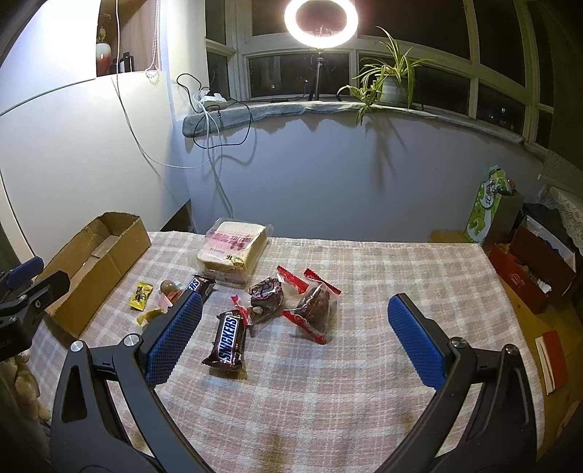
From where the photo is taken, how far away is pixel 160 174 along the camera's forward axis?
63.6cm

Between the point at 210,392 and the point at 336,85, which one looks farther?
the point at 336,85

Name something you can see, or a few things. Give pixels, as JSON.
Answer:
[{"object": "green bag", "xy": [490, 208]}]

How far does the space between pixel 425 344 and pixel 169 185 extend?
2.672 feet

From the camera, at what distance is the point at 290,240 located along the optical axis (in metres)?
0.374

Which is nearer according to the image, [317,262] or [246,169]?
[317,262]

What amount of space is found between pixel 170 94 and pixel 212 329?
76.7cm

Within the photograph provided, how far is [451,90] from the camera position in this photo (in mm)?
996

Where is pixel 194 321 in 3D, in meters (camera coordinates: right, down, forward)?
(-0.047, 0.044, 0.094)

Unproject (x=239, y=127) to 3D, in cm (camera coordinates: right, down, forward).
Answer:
(-17.1, -33.1, 65.6)

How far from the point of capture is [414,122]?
0.565 metres

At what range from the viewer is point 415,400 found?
146 millimetres

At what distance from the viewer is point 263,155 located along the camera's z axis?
0.701 meters

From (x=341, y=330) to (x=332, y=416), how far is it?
0.102m

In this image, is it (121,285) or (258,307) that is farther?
(121,285)

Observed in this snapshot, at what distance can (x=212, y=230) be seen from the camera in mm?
345

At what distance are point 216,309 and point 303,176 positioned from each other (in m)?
0.552

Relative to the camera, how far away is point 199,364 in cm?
19.8
